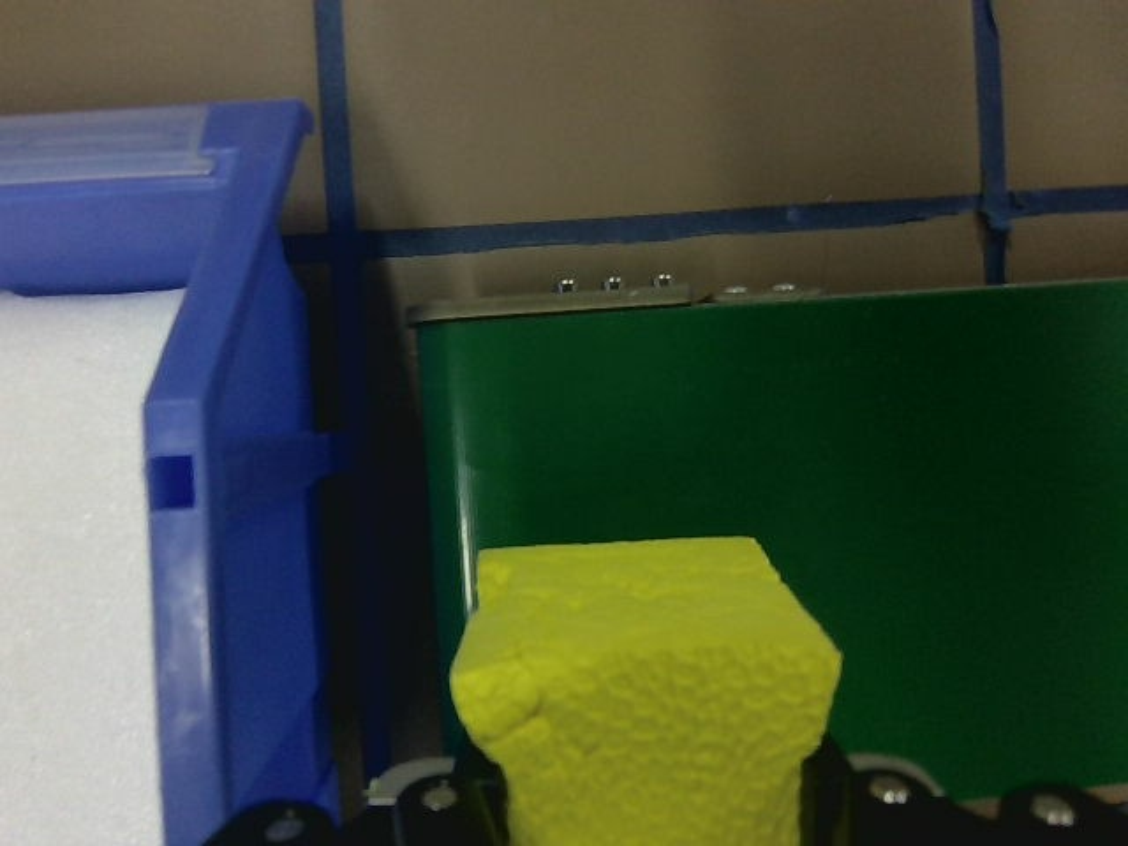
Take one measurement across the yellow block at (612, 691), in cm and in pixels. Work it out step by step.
Actual span ≈ 5.8 cm
Endpoints: (452, 691), (836, 691)
Span in pixels = 836 − 452 = 384 px
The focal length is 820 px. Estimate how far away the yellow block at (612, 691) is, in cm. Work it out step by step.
Distance = focal length × actual span ÷ span in pixels = 820 × 5.8 ÷ 384 = 12.4 cm
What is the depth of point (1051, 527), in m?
0.235
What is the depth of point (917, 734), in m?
0.232
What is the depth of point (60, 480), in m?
0.270
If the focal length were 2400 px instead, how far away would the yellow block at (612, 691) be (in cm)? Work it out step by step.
Distance = focal length × actual span ÷ span in pixels = 2400 × 5.8 ÷ 384 = 36.2 cm
